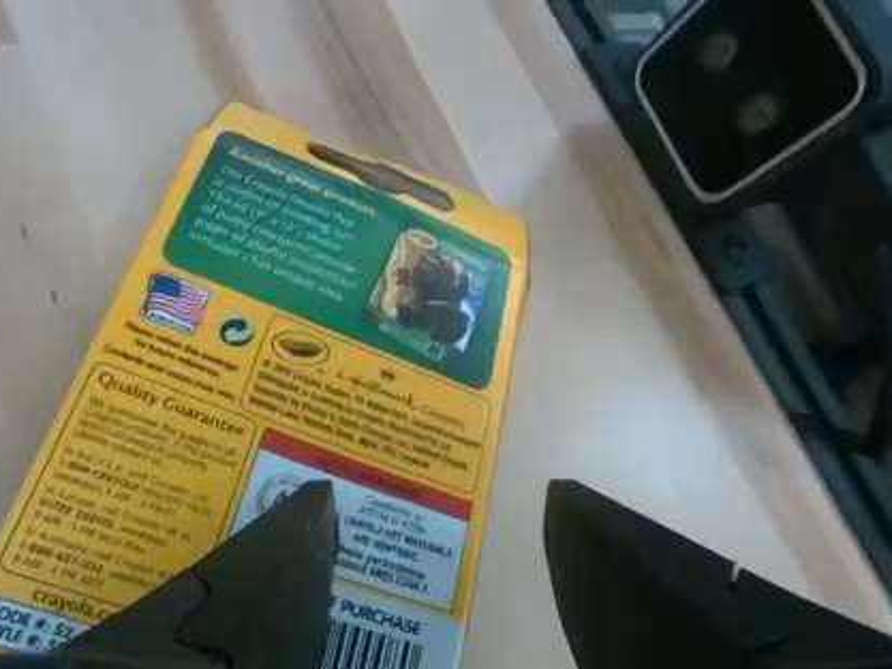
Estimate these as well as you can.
### Relative move from jaws to the box at (300, 355)?
2.3 cm to the left; 2.3 cm up; 0.9 cm forward

